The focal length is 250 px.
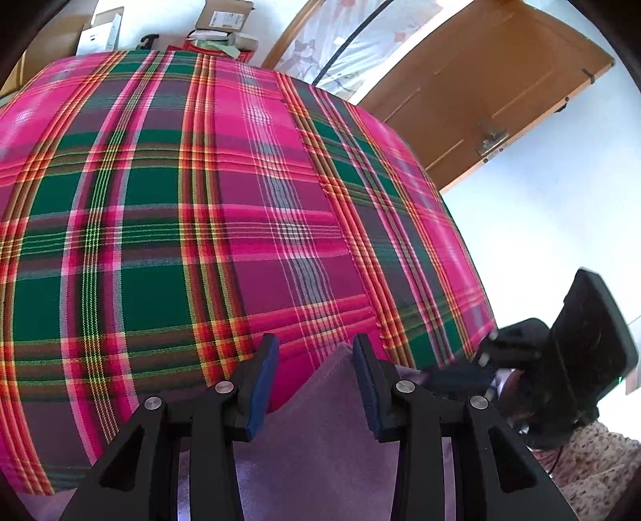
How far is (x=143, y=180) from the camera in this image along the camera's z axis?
0.403 feet

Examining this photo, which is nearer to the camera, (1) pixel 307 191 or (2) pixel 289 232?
(2) pixel 289 232

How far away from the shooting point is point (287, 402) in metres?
0.11

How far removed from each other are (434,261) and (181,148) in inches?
11.90

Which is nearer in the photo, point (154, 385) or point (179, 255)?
point (154, 385)

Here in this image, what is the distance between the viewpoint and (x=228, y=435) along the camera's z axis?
0.06 m

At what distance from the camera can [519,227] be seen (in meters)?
0.93

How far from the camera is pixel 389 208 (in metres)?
0.28

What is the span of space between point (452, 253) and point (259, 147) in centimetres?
31.0

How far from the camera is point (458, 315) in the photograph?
27.9cm

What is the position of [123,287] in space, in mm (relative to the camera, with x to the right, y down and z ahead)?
(-100, 6, 97)

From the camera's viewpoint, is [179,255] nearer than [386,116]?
Yes

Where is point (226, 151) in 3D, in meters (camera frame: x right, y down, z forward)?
(-0.075, -0.101, 0.173)

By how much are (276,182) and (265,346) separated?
5.33 inches

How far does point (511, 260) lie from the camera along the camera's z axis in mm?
983

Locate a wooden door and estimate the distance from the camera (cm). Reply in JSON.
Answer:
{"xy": [480, 100], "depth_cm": 75.2}

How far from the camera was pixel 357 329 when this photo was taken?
0.17 metres

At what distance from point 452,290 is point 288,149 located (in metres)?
0.26
